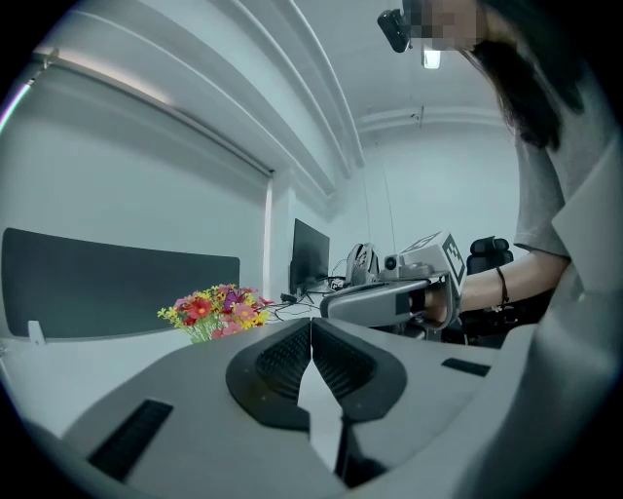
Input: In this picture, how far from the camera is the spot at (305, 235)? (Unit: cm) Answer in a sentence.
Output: The camera is separated from the spot at (305, 235) by 83.1 centimetres.
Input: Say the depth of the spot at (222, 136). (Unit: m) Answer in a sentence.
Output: The spot at (222, 136) lies at roughly 0.742 metres from the camera.
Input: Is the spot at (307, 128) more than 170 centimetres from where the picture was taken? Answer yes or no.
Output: No.
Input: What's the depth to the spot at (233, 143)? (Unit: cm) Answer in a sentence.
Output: The estimated depth of the spot at (233, 143) from the camera is 82.0 centimetres.
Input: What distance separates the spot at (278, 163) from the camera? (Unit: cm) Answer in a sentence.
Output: The camera sees the spot at (278, 163) at a depth of 111.4 centimetres.
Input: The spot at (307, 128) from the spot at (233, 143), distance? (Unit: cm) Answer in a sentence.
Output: The straight-line distance between the spot at (307, 128) and the spot at (233, 143) is 76.9 centimetres.
